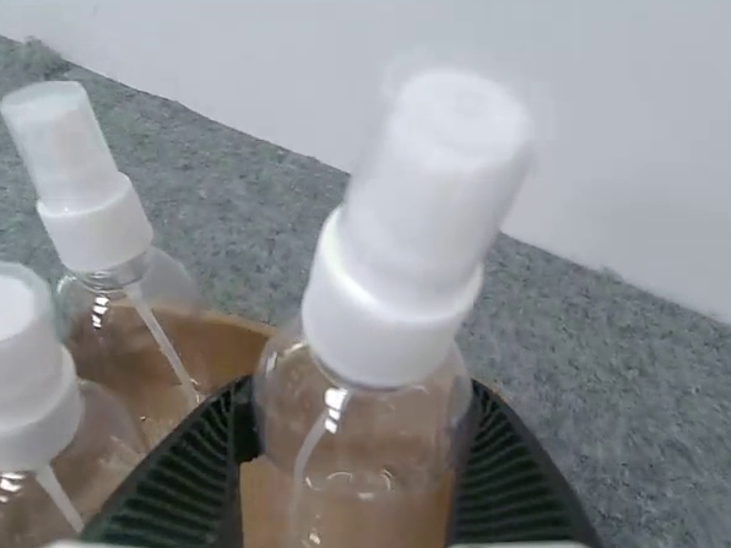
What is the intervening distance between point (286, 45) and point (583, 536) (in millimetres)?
307

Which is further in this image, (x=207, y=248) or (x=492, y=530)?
(x=207, y=248)

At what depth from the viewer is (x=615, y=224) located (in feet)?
1.024

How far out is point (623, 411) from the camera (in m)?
0.266

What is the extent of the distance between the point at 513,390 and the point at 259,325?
129 mm

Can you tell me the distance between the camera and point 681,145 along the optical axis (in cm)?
27.0

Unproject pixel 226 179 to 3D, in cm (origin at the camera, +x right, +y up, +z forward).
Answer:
(-8.6, 5.8, 34.1)

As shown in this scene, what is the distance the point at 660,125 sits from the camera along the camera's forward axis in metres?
0.268

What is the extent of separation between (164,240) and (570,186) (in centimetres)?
22.5

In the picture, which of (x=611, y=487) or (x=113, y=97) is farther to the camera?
(x=113, y=97)

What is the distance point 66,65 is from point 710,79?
40.1cm

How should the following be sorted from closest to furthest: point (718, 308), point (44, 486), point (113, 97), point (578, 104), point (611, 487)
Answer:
point (44, 486) < point (611, 487) < point (578, 104) < point (718, 308) < point (113, 97)

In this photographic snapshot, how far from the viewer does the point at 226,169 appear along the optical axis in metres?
0.347

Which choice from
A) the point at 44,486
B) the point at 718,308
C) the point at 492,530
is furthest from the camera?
the point at 718,308

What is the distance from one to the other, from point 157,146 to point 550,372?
270 mm

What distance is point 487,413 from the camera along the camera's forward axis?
11.1 centimetres

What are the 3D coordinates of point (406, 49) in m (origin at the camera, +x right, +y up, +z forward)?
(0.022, 0.119, 0.295)

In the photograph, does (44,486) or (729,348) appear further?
(729,348)

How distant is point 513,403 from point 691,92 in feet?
0.539

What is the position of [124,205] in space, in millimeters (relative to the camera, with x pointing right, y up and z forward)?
(-60, 17, 140)

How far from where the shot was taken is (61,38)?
0.390 m

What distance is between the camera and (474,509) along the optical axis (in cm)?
8.8

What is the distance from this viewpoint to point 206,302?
276 millimetres
